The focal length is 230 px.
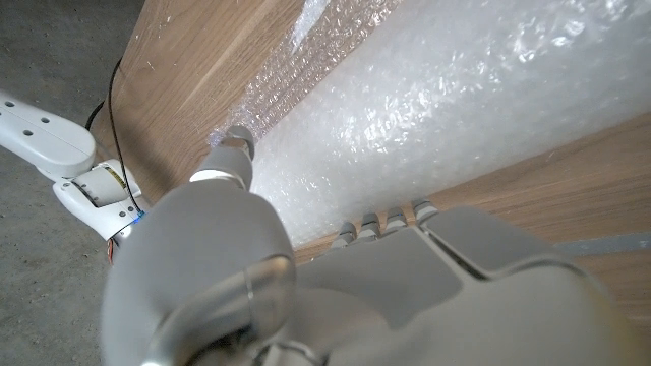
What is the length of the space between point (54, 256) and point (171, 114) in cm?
48.5

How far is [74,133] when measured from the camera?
32.9 cm

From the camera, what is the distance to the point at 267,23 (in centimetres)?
24.7

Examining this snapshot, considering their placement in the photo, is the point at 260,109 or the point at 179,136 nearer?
the point at 260,109

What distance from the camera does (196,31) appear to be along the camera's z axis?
0.935ft

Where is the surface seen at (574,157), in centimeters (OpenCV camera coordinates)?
(22.4, -2.6, 20.1)

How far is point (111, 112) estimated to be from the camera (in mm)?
441

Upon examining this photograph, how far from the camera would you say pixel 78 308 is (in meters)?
0.556

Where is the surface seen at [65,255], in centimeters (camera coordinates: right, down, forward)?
(-61.7, 14.8, 54.7)

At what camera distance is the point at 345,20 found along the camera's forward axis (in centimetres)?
20.8

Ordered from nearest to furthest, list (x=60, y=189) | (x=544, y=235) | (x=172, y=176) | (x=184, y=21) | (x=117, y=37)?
(x=544, y=235) → (x=184, y=21) → (x=60, y=189) → (x=172, y=176) → (x=117, y=37)

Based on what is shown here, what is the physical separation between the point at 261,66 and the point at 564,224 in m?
0.362

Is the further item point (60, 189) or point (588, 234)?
point (60, 189)

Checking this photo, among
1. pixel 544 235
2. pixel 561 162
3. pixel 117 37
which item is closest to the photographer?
pixel 561 162

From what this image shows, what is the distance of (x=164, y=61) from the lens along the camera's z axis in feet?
1.084

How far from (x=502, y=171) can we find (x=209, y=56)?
1.201 feet

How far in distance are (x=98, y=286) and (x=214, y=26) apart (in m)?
0.672

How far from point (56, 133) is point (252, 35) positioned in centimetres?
30.9

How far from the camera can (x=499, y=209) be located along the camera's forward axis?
0.246 metres

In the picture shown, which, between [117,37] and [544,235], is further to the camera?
[117,37]

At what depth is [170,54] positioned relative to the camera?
0.320 meters

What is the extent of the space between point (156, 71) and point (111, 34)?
2.133 ft

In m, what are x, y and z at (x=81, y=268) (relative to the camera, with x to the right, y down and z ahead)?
(-0.595, 0.183, 0.564)
